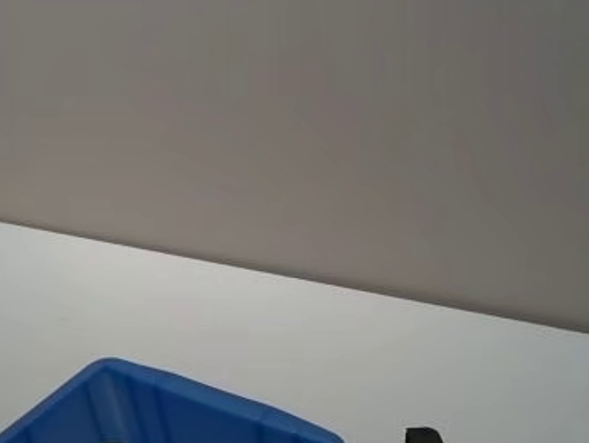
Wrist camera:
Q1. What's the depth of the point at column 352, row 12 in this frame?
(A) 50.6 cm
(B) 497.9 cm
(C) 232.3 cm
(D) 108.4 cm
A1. (A)

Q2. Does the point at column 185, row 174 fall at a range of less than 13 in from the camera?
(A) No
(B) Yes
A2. (A)

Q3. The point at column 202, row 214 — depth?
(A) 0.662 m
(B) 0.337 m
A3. (A)

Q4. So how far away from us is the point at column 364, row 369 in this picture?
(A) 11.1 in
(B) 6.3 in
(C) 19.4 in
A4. (C)

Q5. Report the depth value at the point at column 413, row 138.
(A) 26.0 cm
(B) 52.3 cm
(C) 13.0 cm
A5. (B)

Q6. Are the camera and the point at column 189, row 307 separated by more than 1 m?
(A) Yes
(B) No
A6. (B)

